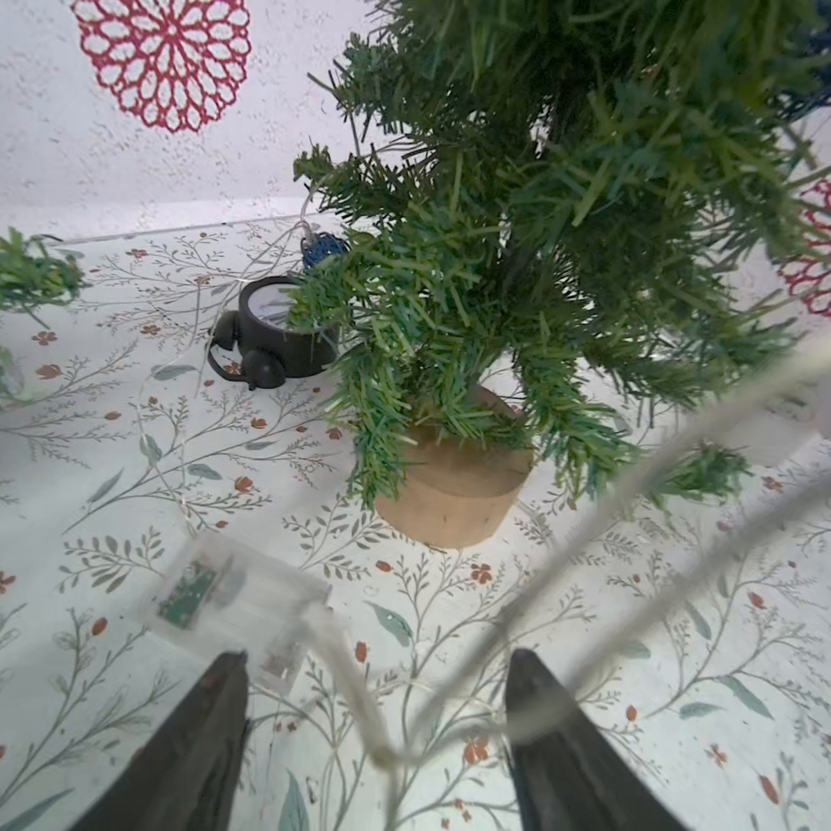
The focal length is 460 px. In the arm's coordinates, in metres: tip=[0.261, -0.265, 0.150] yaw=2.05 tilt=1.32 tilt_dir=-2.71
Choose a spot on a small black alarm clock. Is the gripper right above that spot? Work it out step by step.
Small black alarm clock: pixel (283, 353)
Going straight down, the gripper lands at: (317, 825)
Gap right in the picture ≈ -0.059 m
Gap up in the picture ≈ 0.264 m
Picture right, in the arm's axes = (cos(yaw), sin(yaw)) = (cos(2.05), sin(2.05)) = (-0.461, 0.887)
Picture up, in the arm's axes = (-sin(yaw), cos(yaw)) = (-0.887, -0.461)
Move = gap right · picture right + gap up · picture up = -0.059 · (-0.461, 0.887) + 0.264 · (-0.887, -0.461) = (-0.207, -0.174) m
Goal = tip + move = (0.261, -0.265) + (-0.207, -0.174) = (0.054, -0.439) m
Length of the move = √((-0.207)² + (-0.174)²) = 0.270 m
Lined up (within 0.02 m)? 0.270 ≥ 0.02, so no
